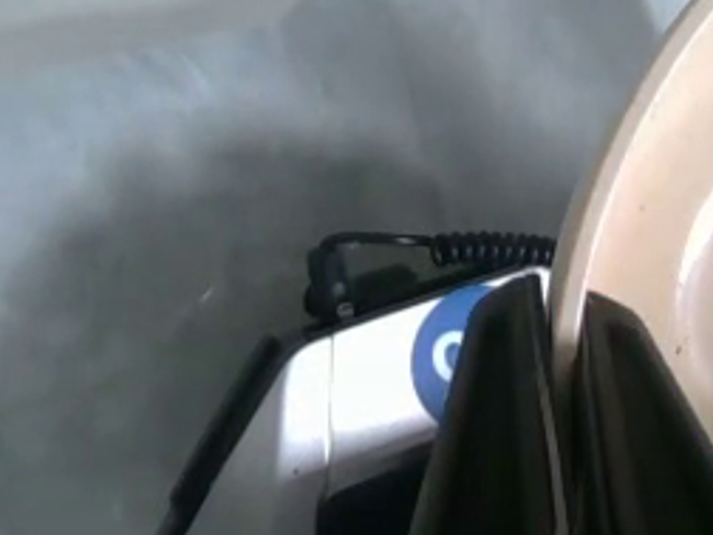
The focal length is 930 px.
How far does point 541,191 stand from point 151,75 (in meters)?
0.361

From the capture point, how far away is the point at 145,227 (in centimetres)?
77.3

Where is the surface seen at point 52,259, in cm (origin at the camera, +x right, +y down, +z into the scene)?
(-23.0, -0.4, 75.4)

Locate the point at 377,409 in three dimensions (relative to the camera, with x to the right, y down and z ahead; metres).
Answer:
(0.016, 0.092, 0.592)

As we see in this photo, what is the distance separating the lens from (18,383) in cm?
75.4

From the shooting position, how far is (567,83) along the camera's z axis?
0.880 metres

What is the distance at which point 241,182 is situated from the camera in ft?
2.605

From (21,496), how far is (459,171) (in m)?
0.462

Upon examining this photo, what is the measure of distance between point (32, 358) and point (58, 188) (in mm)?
133

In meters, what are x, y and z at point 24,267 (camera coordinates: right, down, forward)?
(-0.249, 0.003, 0.748)

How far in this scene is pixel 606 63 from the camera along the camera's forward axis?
893 mm

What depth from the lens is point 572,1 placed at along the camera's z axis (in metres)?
0.876

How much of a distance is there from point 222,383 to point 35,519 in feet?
0.599

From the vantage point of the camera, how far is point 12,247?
746mm

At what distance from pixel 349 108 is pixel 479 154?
0.421 ft

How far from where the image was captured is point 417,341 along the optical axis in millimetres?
595

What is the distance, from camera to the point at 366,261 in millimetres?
623

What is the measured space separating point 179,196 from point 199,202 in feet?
0.052
